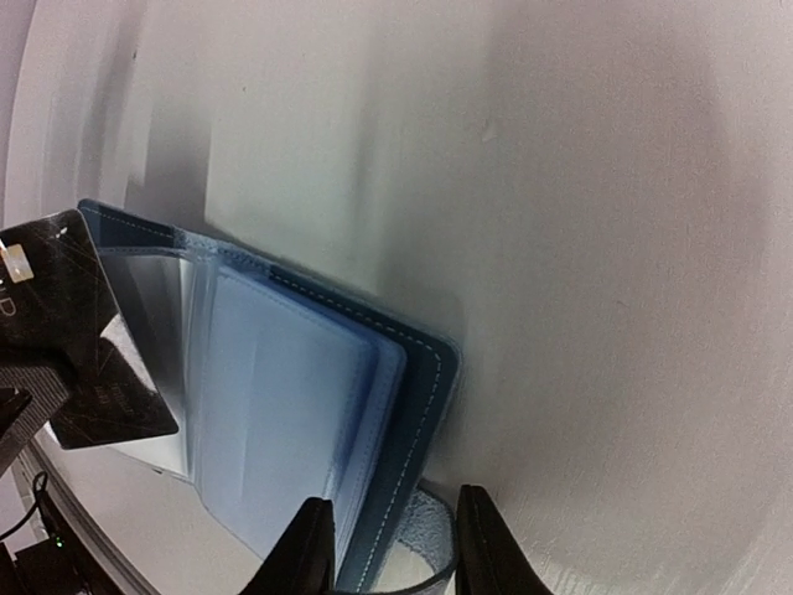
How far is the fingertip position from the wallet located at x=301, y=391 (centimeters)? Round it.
4

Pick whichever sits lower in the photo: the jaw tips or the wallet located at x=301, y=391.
the jaw tips

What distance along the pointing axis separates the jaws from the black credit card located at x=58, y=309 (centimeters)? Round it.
3

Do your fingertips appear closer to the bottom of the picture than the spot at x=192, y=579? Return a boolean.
false

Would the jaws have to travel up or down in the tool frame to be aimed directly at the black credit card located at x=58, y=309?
up

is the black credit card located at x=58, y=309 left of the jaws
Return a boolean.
true

